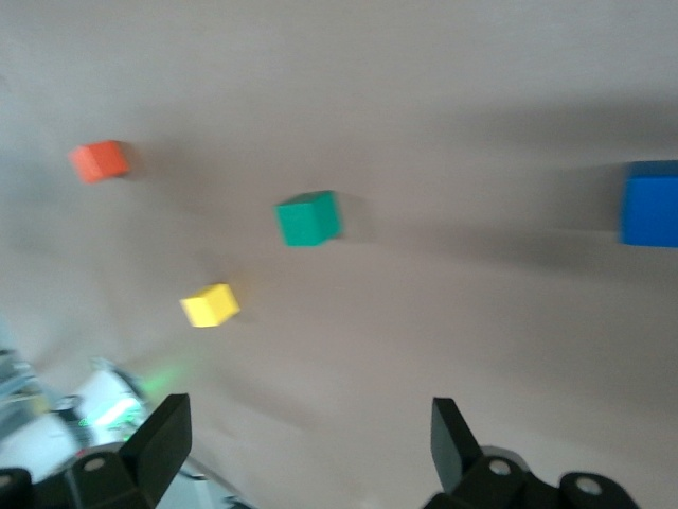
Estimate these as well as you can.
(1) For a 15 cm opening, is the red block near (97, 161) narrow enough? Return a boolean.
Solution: True
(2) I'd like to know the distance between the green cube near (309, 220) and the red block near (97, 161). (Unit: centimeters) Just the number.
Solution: 39.9
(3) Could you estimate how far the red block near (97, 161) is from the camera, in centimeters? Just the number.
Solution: 61.9
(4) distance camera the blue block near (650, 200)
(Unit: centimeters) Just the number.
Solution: 27.4
